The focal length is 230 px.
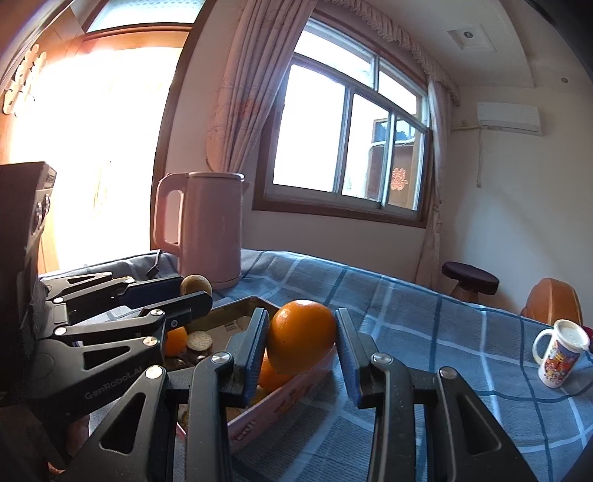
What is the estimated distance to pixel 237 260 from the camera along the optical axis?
465mm

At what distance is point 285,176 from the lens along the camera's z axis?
133.6 cm

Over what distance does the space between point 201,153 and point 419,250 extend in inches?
86.10

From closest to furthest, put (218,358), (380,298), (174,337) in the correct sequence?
1. (218,358)
2. (174,337)
3. (380,298)

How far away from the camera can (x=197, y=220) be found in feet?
1.32

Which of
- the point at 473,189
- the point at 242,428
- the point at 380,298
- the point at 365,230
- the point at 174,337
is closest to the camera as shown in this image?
the point at 242,428

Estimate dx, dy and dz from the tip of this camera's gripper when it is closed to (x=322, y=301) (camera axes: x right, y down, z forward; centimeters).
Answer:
(4.2, 4.8, 28.0)

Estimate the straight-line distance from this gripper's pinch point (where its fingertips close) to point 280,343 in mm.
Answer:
30

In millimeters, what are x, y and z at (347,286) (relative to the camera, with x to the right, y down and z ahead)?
(93, 61, 433)

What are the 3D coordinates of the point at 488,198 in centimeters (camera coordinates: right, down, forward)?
(196.7, -58.8, 170.3)

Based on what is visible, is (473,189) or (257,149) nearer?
(257,149)

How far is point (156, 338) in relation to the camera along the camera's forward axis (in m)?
0.09

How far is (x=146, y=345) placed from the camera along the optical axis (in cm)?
8.1

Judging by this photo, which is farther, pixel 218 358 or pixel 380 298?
pixel 380 298

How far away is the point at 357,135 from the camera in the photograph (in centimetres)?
152.5

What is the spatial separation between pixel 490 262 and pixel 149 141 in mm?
2940

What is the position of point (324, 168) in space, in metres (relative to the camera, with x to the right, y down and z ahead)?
(0.172, -0.592, 1.467)

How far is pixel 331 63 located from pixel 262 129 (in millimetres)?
851

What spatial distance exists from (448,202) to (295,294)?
2482mm

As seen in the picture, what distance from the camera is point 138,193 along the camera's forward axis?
2.998ft

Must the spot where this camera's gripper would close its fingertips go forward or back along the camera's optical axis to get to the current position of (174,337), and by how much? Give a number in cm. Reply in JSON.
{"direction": "forward", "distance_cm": 6.8}

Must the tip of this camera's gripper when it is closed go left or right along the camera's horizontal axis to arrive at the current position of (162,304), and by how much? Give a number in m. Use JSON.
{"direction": "left", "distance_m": 0.084}

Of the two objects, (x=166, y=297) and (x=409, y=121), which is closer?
(x=166, y=297)

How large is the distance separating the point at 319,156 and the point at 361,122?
0.52m

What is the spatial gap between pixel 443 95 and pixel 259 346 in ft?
9.01

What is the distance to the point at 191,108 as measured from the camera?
0.86 meters

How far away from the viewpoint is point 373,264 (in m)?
1.84
